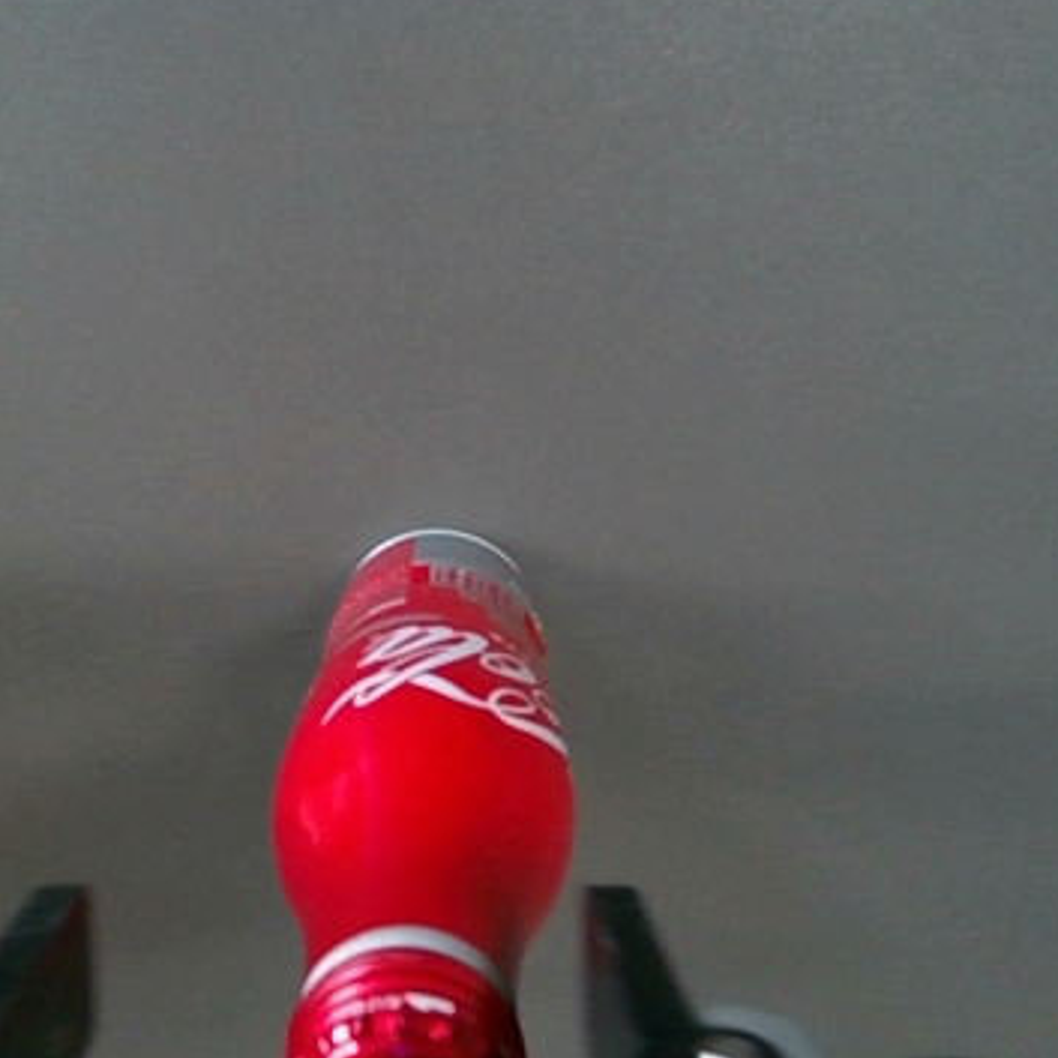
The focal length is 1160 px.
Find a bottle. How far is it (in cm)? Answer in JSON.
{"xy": [424, 789], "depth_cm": 15.7}
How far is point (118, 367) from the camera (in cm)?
28.0
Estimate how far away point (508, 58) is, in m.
0.264
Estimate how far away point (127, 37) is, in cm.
26.4
